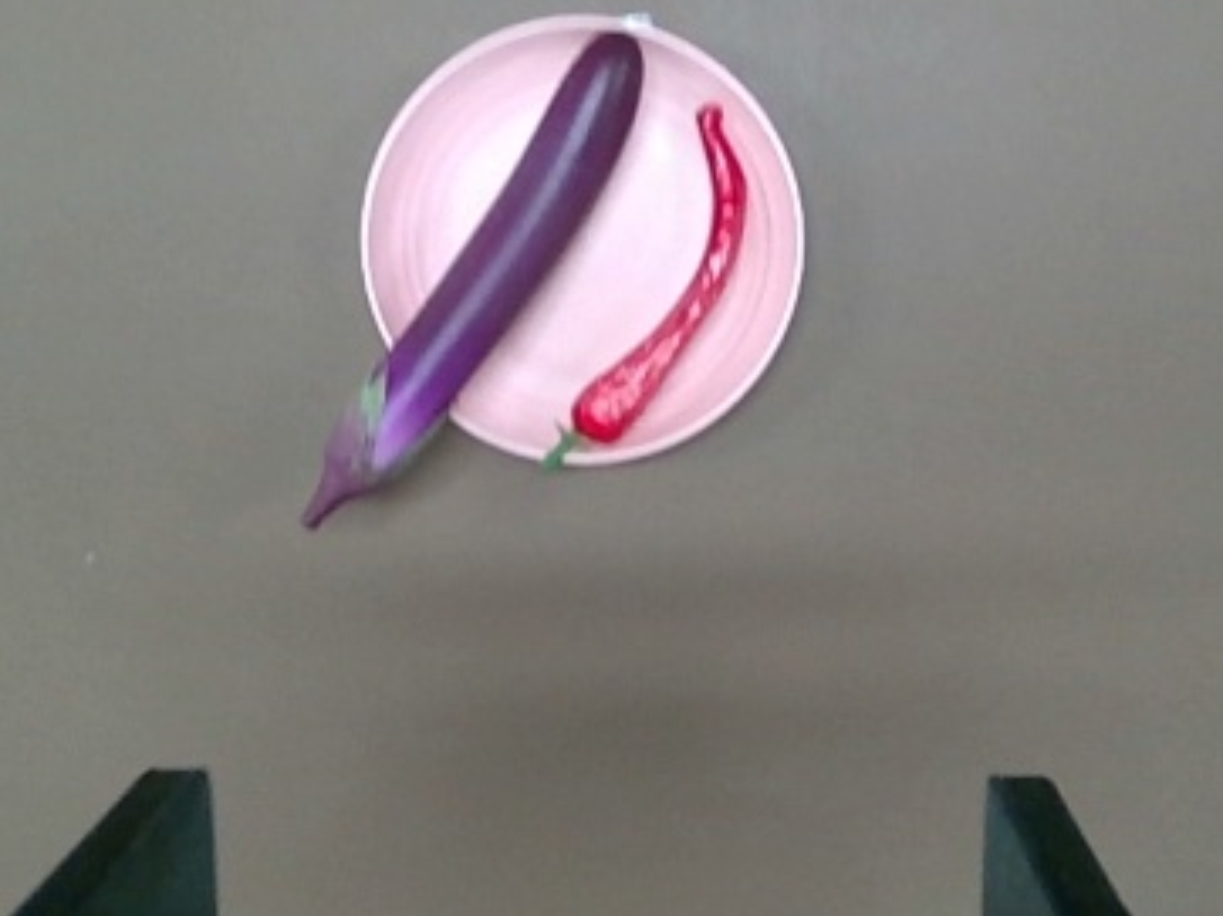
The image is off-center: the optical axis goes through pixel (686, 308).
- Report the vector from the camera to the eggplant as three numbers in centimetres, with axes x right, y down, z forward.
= (-7.9, -2.0, 56.4)
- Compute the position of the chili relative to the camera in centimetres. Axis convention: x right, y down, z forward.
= (-0.1, 0.8, 59.1)
